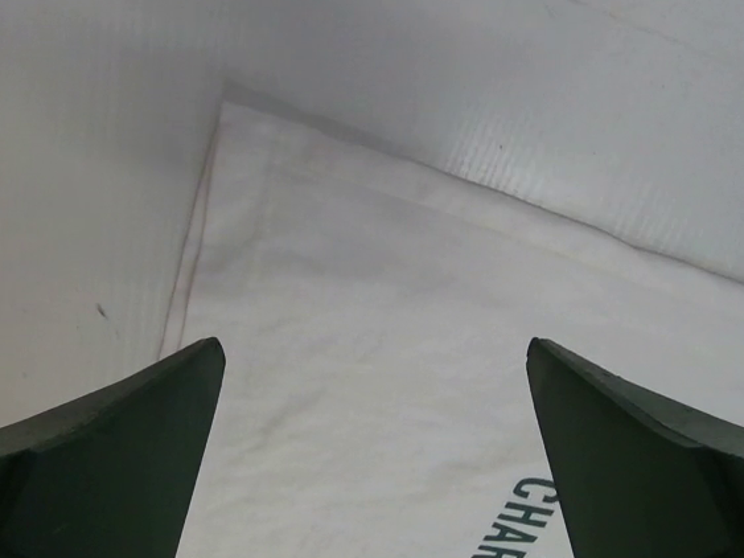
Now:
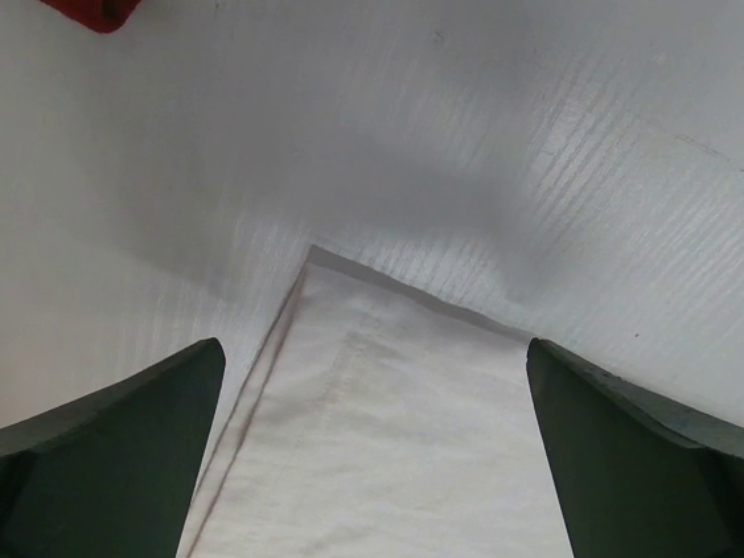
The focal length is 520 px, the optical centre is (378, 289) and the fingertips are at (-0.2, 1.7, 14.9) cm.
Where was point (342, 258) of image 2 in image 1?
[255, 92]
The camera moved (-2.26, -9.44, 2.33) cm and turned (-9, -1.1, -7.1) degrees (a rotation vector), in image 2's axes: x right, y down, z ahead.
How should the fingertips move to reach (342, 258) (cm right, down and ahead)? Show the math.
Same point in image 1: (255, 92)
Lens distortion: small
With the camera's turn undone = (255, 92) rotated by (9, 1.1, 7.1) degrees = (289, -22)
Disparity in y = -22 − 258 = -280 px
Pixels from centre = -22 − 289 = -311 px
Depth = (focal length × move down − pixels from centre × move ahead) / disparity = (520 × (-9.44) − (-311) × 2.33) / (-280) = (-4908.8 − (-724.63)) / (-280) = -4184.17 / (-280) = 14.9 cm
Right of the camera = (x − centre x) × depth / focal length = (342 − 378) × 14.9 / 520 = -1.0 cm
Down from the camera = (y − centre y) × depth / focal length = (258 − 289) × 14.9 / 520 = -0.9 cm
From the fingertips = (right, down, depth) − fingertips = (-1.0, -0.9, 14.9) − (-0.2, 1.7, 14.9) = (-0.8, -2.6, 0.0) cm
If I closed now, would that point be between the fingertips? no
